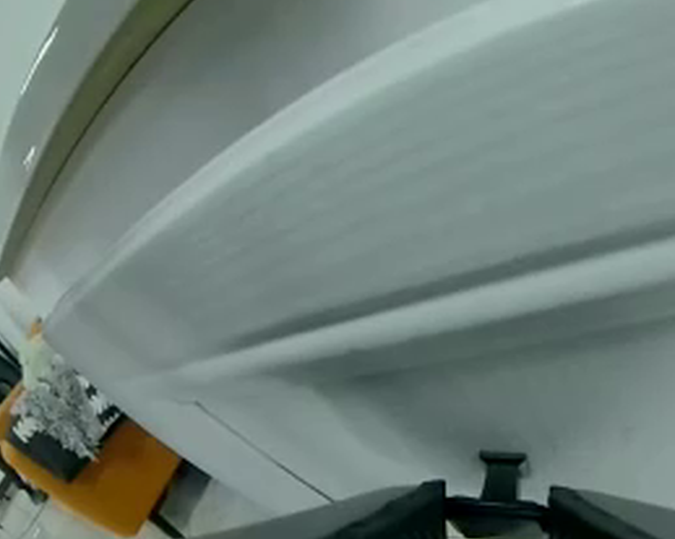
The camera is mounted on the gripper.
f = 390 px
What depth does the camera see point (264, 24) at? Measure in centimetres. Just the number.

21.7

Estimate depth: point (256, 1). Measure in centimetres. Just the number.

21.1

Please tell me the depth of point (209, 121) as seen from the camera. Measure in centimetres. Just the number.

27.5

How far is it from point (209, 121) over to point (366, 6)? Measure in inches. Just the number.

5.3

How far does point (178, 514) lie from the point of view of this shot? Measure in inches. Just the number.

40.1

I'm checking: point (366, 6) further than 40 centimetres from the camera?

no

